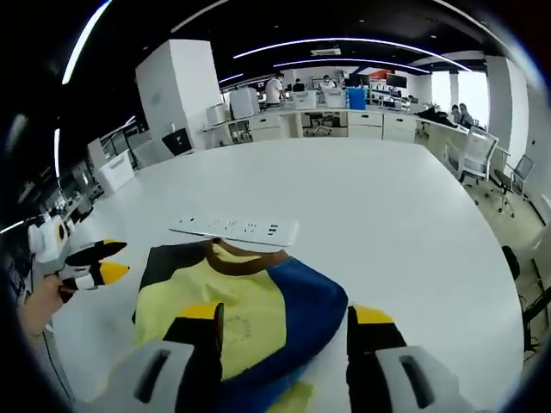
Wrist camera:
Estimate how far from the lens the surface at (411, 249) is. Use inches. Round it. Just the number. 9
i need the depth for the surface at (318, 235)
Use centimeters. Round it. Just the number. 29
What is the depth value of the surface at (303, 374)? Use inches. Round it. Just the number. 5
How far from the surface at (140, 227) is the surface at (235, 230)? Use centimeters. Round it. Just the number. 33
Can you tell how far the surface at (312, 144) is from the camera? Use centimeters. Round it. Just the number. 66
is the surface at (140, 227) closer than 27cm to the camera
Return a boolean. False
